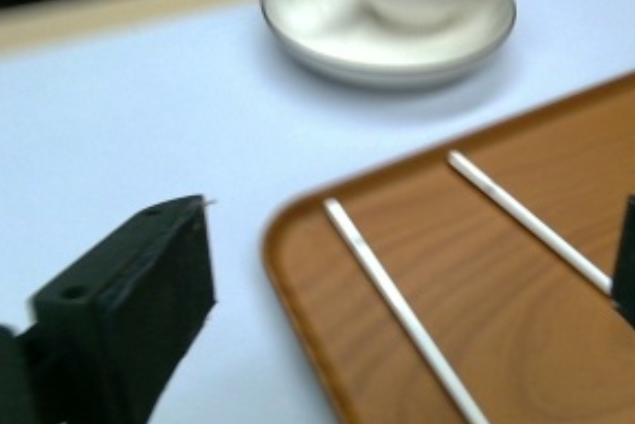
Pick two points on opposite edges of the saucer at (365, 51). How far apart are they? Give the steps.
True size ≈ 16.4 cm
Edge pixels: (262, 6), (501, 43)
Size in pixels = √((501 - 262)² + (43 - 6)²) = 242 px
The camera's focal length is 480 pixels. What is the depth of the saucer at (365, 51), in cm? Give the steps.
Distance from the camera = focal length × true size / size in pixels = 480 × 16.4 / 242 = 32.5 cm
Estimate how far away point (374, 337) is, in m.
0.21
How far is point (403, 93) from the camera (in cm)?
31.8
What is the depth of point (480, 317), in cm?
21.6
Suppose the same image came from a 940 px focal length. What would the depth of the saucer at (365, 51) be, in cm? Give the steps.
Distance from the camera = focal length × true size / size in pixels = 940 × 16.4 / 242 = 63.7 cm
